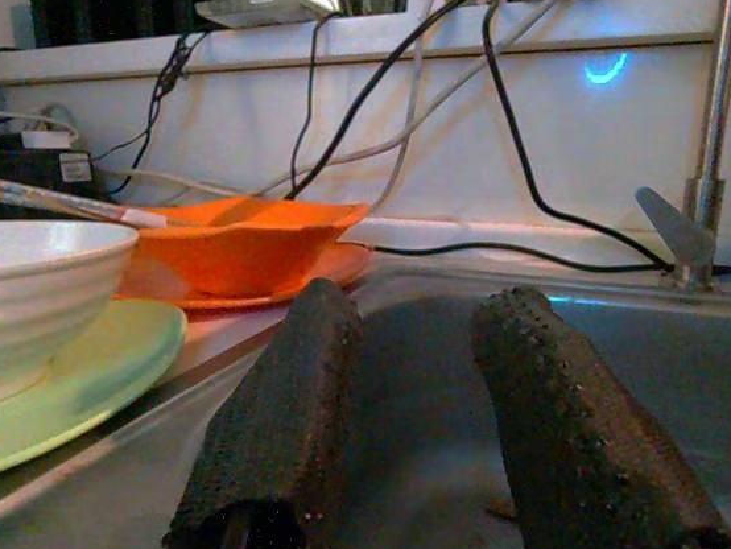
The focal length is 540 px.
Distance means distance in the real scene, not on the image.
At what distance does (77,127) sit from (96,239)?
0.520m

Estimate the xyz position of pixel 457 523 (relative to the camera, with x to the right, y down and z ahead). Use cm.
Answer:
(7.2, 19.5, 41.7)

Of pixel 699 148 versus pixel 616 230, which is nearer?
pixel 699 148

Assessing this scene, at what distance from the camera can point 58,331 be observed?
223 millimetres

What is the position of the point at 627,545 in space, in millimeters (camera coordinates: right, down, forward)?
(28, 29, 57)

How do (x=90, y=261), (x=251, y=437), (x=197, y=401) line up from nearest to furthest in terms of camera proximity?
(x=251, y=437)
(x=90, y=261)
(x=197, y=401)

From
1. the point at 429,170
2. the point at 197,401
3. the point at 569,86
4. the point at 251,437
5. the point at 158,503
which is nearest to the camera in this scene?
the point at 251,437

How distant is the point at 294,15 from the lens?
0.527 metres

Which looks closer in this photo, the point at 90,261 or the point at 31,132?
the point at 90,261

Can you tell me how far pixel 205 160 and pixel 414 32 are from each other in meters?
0.307

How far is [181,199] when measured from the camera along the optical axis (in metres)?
0.661

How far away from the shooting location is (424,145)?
0.527 metres

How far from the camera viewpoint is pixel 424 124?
20.45 inches

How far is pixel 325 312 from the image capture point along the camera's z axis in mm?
85

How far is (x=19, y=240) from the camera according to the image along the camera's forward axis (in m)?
0.304

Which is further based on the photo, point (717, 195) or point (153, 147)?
point (153, 147)

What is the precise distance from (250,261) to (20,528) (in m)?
0.219

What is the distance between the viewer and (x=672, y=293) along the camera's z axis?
1.345 ft

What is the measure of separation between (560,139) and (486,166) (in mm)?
72

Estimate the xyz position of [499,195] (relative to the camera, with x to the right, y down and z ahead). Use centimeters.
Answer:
(13.2, -7.7, 51.5)

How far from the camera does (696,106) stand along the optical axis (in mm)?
428

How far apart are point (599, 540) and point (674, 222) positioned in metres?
0.388

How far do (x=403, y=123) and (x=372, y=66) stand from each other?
0.230 feet
